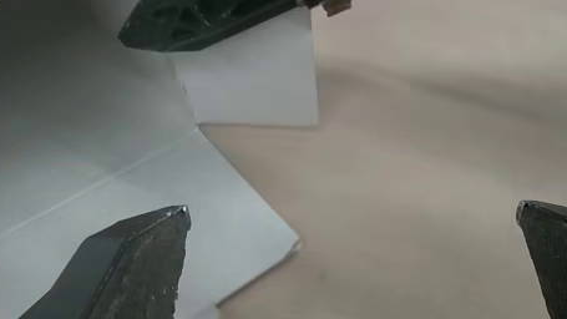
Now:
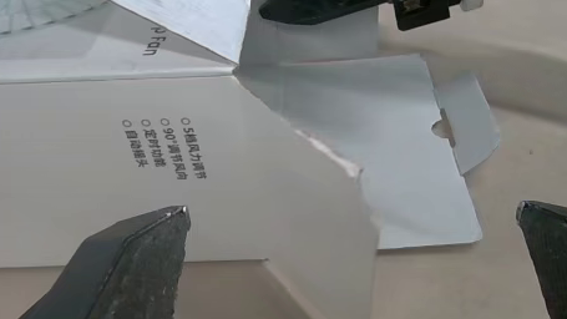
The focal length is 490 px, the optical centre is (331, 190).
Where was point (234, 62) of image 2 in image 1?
moved
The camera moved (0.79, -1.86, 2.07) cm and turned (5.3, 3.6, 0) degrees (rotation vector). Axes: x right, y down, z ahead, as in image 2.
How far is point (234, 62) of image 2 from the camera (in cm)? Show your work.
In image 1: it moved, so can't triangulate
Estimated depth ~ 13.6 cm
